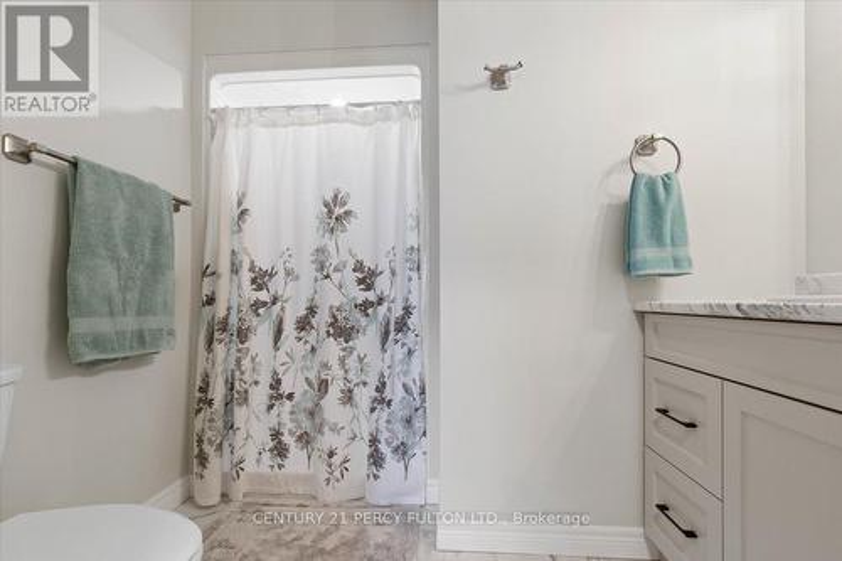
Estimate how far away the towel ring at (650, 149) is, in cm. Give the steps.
Edges: (628, 156), (682, 156)
True span ≈ 18.1 cm
Apparent span = 682 − 628 = 54 px
Focal length ≈ 430 px
Distance = focal length × true span ÷ apparent span = 430 × 18.1 ÷ 54 = 144.1 cm
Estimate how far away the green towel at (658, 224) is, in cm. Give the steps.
Edges: (655, 174), (659, 276)
True span ≈ 31.9 cm
Apparent span = √((659 − 655)² + (276 − 174)²) = 102 px
Distance = focal length × true span ÷ apparent span = 430 × 31.9 ÷ 102 = 134.5 cm
